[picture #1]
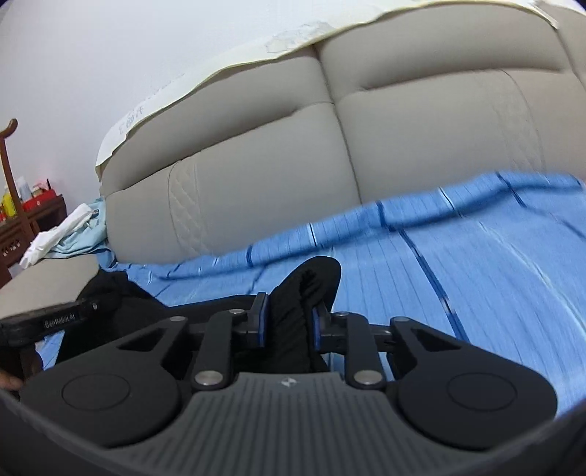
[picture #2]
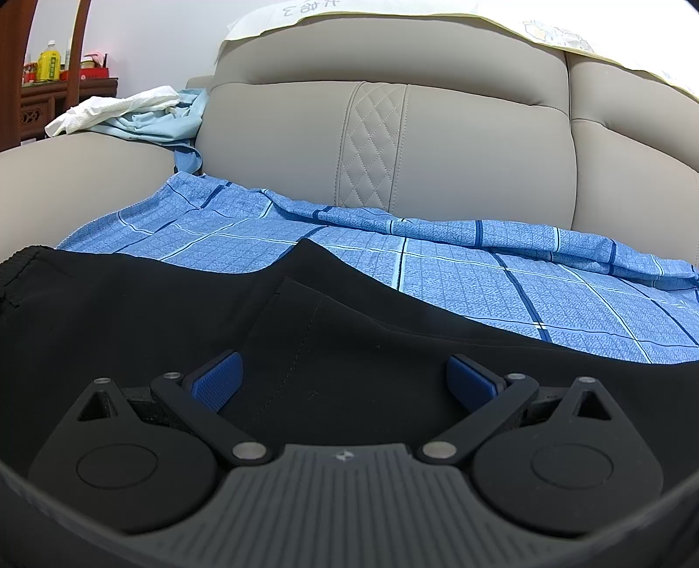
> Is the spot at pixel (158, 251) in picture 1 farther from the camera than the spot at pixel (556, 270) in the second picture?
yes
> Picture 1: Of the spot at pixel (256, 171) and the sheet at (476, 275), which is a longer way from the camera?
the spot at pixel (256, 171)
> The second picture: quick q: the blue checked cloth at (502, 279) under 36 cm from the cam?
yes
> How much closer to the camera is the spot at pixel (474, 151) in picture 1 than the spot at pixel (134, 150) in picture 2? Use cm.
6.1 cm
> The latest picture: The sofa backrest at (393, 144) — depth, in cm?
43.5 cm
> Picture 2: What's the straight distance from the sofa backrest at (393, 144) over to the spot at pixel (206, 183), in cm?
29.3 cm
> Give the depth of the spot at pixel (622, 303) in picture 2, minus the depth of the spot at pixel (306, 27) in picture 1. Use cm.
-24.0 cm
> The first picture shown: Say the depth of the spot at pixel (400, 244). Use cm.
32.3 cm
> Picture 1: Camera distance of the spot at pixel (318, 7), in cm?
50.2 cm
